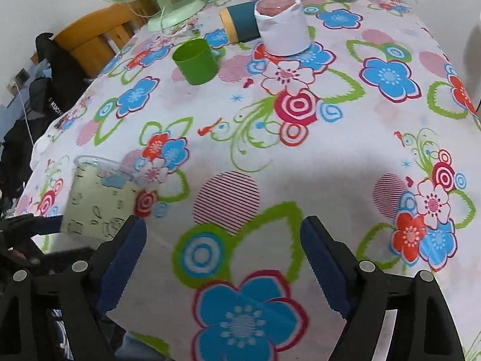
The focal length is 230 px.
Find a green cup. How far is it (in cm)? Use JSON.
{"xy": [195, 61], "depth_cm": 27.2}
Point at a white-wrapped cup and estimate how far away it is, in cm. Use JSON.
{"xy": [282, 24], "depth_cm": 23.9}
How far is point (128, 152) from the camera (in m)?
0.28
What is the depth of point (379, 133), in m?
0.18
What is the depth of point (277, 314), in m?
0.13
